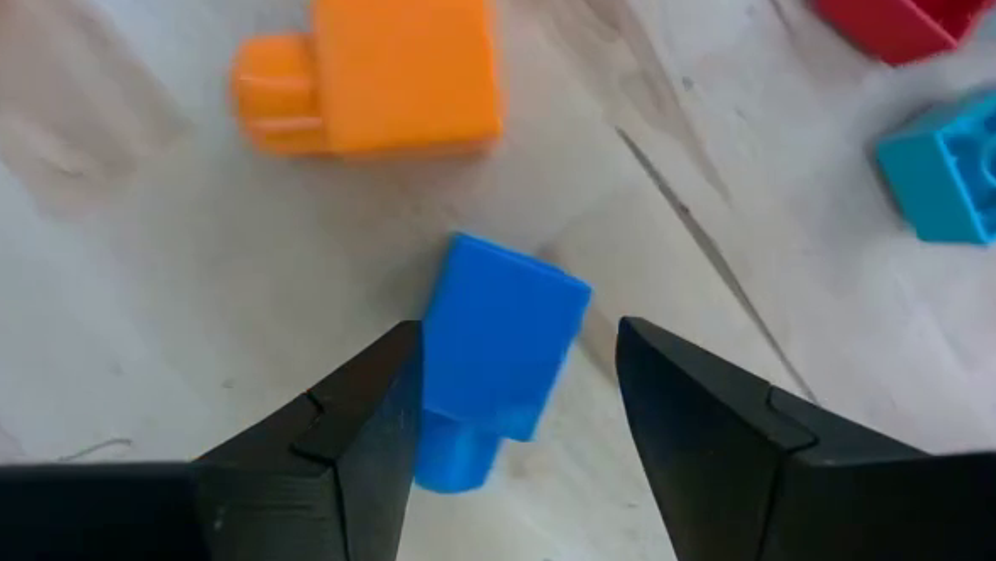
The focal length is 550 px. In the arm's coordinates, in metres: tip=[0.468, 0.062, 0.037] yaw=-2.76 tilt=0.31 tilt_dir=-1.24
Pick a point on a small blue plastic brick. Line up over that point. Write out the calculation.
Small blue plastic brick: at (492, 358)
Where the gripper would land: (529, 339)
Offset right in the picture ~ -0.008 m
Offset up in the picture ~ -0.004 m
Picture right, in the arm's axes = (cos(yaw), sin(yaw)) = (cos(-2.76), sin(-2.76)) = (-0.928, -0.372)
Picture up, in the arm's axes = (-sin(yaw), cos(yaw)) = (0.372, -0.928)
Move = offset right * picture right + offset up * picture up = -0.008 * (-0.928, -0.372) + (-0.004) * (0.372, -0.928) = (0.006, 0.007) m
Target = tip + move = (0.468, 0.062) + (0.006, 0.007) = (0.474, 0.069) m
Distance to move = sqrt(0.006**2 + 0.007**2) = 0.009 m
Lined up to begin with (within 0.02 m)? 0.009 < 0.02, so yes
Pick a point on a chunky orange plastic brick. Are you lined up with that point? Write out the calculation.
Chunky orange plastic brick: at (392, 56)
Where the gripper would land: (529, 339)
Offset right in the picture ~ -0.029 m
Offset up in the picture ~ 0.059 m
Picture right, in the arm's axes = (cos(yaw), sin(yaw)) = (cos(-2.76), sin(-2.76)) = (-0.928, -0.372)
Picture up, in the arm's axes = (-sin(yaw), cos(yaw)) = (0.372, -0.928)
Move = offset right * picture right + offset up * picture up = -0.029 * (-0.928, -0.372) + 0.059 * (0.372, -0.928) = (0.049, -0.044) m
Target = tip + move = (0.468, 0.062) + (0.049, -0.044) = (0.517, 0.018) m
Distance to move = sqrt(0.049**2 + (-0.044)**2) = 0.066 m
Lined up (within 0.02 m)? 0.066 >= 0.02, so no
